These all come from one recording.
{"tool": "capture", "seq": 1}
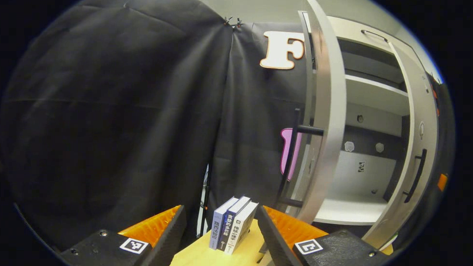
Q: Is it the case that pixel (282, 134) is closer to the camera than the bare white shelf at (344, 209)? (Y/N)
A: N
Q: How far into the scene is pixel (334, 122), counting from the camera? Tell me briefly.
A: 102 mm or so.
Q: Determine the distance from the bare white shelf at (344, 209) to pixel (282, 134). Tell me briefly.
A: Around 434 mm.
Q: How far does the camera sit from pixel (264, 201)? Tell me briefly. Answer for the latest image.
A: Roughly 678 mm.
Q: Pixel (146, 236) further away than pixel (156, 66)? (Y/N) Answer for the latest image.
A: N
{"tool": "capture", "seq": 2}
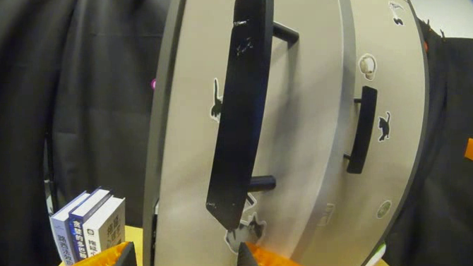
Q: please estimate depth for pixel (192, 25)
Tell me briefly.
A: Roughly 249 mm from the viewpoint.
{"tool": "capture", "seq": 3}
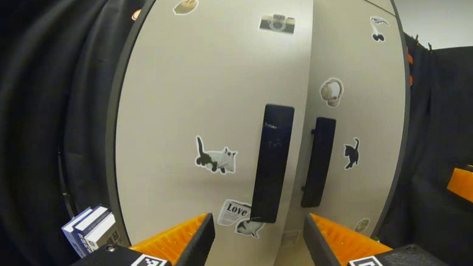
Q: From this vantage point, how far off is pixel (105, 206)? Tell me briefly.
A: 547 mm or so.
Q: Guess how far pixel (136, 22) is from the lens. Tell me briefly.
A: 186 mm or so.
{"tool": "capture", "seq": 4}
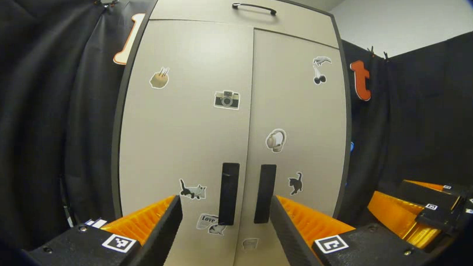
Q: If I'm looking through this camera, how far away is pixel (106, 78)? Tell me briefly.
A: Close to 584 mm.
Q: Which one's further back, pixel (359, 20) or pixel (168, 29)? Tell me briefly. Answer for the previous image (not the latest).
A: pixel (359, 20)
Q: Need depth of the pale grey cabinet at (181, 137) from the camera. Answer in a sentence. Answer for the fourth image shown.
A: It's roughly 298 mm from the lens.
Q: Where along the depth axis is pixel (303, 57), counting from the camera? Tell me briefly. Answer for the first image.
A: Depth: 612 mm.
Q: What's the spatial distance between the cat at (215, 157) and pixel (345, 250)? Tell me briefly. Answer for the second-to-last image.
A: About 149 mm.
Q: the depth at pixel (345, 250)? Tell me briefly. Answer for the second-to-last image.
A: 78 mm from the camera.
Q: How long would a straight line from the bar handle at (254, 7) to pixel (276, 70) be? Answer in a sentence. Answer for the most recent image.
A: My estimate is 202 mm.
